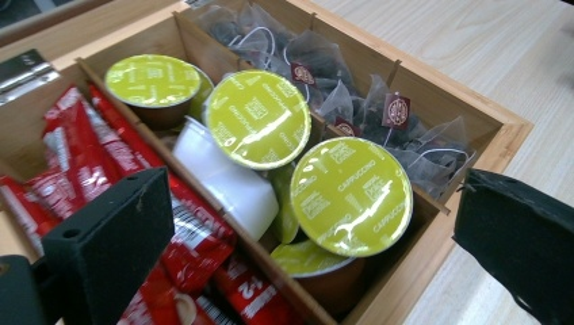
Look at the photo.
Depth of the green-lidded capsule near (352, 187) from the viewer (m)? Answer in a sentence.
The distance between the lens and the green-lidded capsule near (352, 187) is 0.128 meters.
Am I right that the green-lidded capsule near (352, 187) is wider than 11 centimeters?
Nope
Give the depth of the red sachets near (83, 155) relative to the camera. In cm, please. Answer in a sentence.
The camera is separated from the red sachets near (83, 155) by 13.4 centimeters.
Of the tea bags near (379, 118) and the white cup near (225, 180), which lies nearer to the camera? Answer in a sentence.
Comparing how far the tea bags near (379, 118) and the white cup near (225, 180) are from the camera, the nearer is the white cup.
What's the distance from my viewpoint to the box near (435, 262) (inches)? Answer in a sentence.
The depth of the box near (435, 262) is 4.6 inches.
